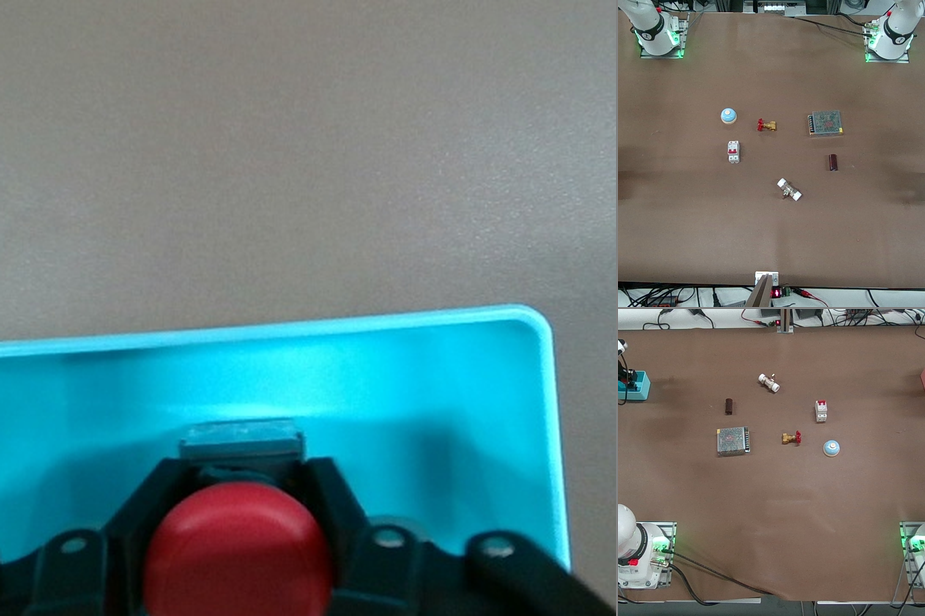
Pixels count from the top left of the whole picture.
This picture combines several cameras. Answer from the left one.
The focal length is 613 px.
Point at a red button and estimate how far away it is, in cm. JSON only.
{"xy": [238, 560], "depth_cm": 11.2}
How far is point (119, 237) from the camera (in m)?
0.201
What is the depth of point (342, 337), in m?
0.197
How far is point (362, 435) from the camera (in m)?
0.196
